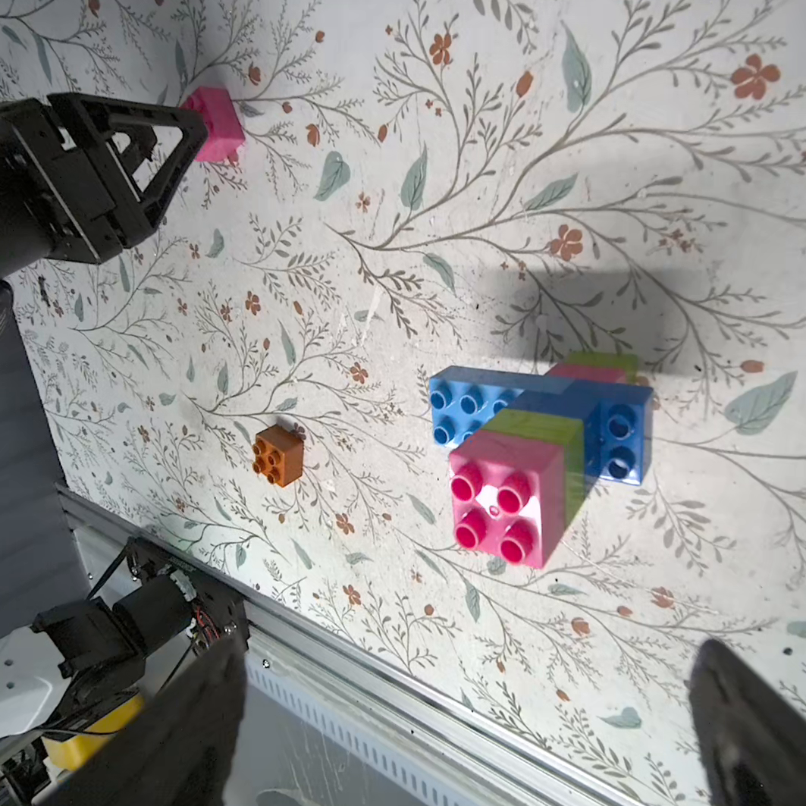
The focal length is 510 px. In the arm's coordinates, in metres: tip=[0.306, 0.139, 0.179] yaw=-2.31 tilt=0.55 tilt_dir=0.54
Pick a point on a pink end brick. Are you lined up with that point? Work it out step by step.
Pink end brick: pixel (506, 485)
Where the gripper would land: (634, 435)
Offset right in the image ≈ -0.022 m
Offset up in the image ≈ 0.005 m (measured parallel to the ground, though from here the point appears below the landing spot)
Image right, in the arm's axes = (cos(yaw), sin(yaw)) = (cos(-2.31), sin(-2.31)) = (-0.674, -0.739)
Image up, in the arm's axes = (-sin(yaw), cos(yaw)) = (0.739, -0.674)
Move = offset right * image right + offset up * image up = -0.022 * (-0.674, -0.739) + 0.005 * (0.739, -0.674) = (0.019, 0.013) m
Target = tip + move = (0.306, 0.139) + (0.019, 0.013) = (0.325, 0.152) m
Distance to move = sqrt(0.019^2 + 0.013^2) = 0.023 m
Lined up (within 0.02 m)? 0.023 >= 0.02, so no
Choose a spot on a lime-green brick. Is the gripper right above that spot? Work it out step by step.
Lime-green brick: pixel (613, 359)
Where the gripper would land: (634, 435)
Offset right in the image ≈ -0.025 m
Offset up in the image ≈ 0.011 m
Image right, in the arm's axes = (cos(yaw), sin(yaw)) = (cos(-2.31), sin(-2.31)) = (-0.674, -0.739)
Image up, in the arm's axes = (-sin(yaw), cos(yaw)) = (0.739, -0.674)
Move = offset right * image right + offset up * image up = -0.025 * (-0.674, -0.739) + 0.011 * (0.739, -0.674) = (0.025, 0.011) m
Target = tip + move = (0.306, 0.139) + (0.025, 0.011) = (0.331, 0.150) m
Distance to move = sqrt(0.025^2 + 0.011^2) = 0.027 m
Lined up (within 0.02 m)? 0.027 >= 0.02, so no
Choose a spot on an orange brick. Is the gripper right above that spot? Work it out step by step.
Orange brick: pixel (279, 444)
Where the gripper would land: (634, 435)
Offset right in the image ≈ -0.264 m
Offset up in the image ≈ -0.084 m
Image right, in the arm's axes = (cos(yaw), sin(yaw)) = (cos(-2.31), sin(-2.31)) = (-0.674, -0.739)
Image up, in the arm's axes = (-sin(yaw), cos(yaw)) = (0.739, -0.674)
Move = offset right * image right + offset up * image up = -0.264 * (-0.674, -0.739) + (-0.084) * (0.739, -0.674) = (0.116, 0.252) m
Target = tip + move = (0.306, 0.139) + (0.116, 0.252) = (0.422, 0.391) m
Distance to move = sqrt(0.116^2 + 0.252^2) = 0.277 m
Lined up (within 0.02 m)? 0.277 >= 0.02, so no
